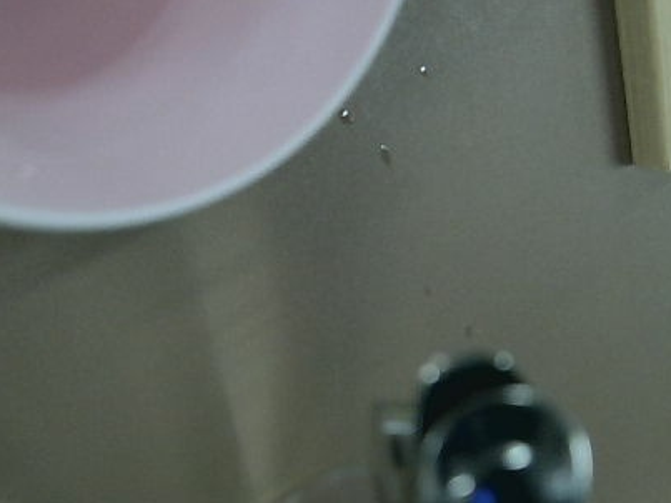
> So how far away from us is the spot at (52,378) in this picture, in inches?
8.4
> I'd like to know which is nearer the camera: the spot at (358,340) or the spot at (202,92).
spot at (202,92)
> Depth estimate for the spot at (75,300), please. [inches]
8.3
